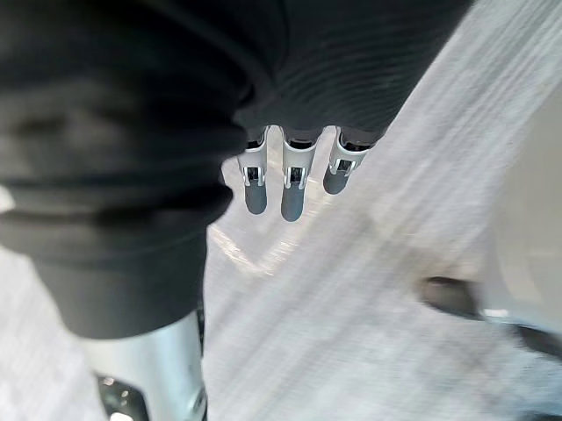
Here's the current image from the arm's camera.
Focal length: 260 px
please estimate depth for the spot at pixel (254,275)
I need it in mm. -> 655mm
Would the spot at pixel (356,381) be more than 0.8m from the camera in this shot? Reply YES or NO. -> NO
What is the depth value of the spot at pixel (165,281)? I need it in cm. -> 6cm
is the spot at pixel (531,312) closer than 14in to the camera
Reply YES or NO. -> YES
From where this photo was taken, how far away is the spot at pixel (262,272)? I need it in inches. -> 25in
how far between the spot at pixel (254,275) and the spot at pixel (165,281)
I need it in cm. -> 61cm
